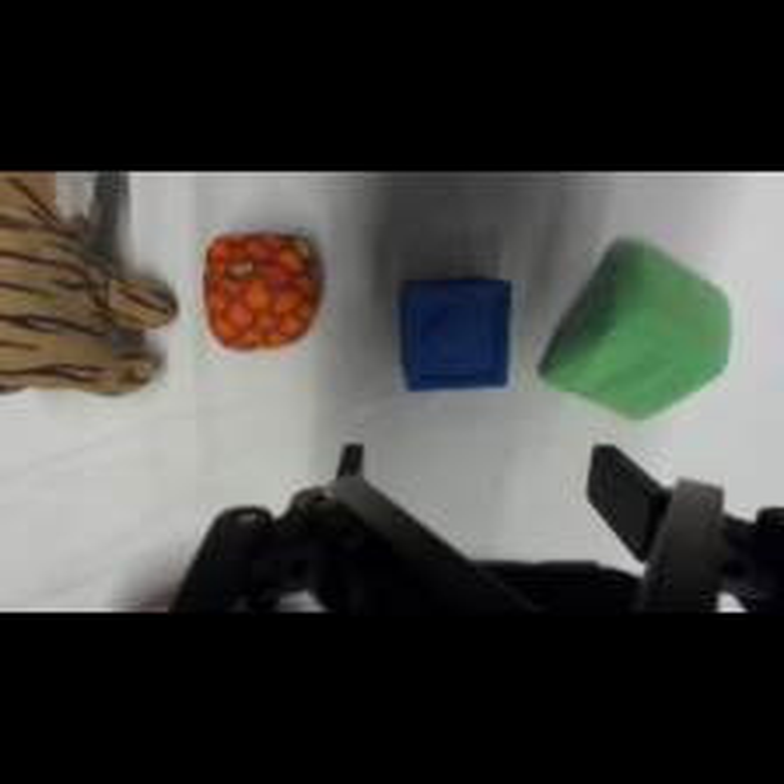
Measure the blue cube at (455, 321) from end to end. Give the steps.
Physical span: about 5.6 cm
Edges: (455, 281), (455, 386)
Apparent span = 386 - 281 = 105 px
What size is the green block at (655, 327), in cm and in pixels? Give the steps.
Physical span: about 8.9 cm
Edges: (609, 405), (688, 273)
Apparent span = sqrt((688 - 609)^2 + (405 - 273)^2) = 154 px
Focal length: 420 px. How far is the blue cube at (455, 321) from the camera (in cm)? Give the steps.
Distance = focal length * physical span / apparent span = 420 * 5.6 / 105 = 22.4 cm
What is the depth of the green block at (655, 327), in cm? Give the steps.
Distance = focal length * physical span / apparent span = 420 * 8.9 / 154 = 24.3 cm
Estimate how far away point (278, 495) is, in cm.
29.7
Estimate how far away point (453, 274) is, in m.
0.262
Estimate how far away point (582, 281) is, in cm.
26.7
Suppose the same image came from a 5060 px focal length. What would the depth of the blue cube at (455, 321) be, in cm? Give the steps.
Distance = focal length * physical span / apparent span = 5060 * 5.6 / 105 = 269.9 cm
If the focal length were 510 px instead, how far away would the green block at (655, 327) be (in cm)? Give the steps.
Distance = focal length * physical span / apparent span = 510 * 8.9 / 154 = 29.5 cm
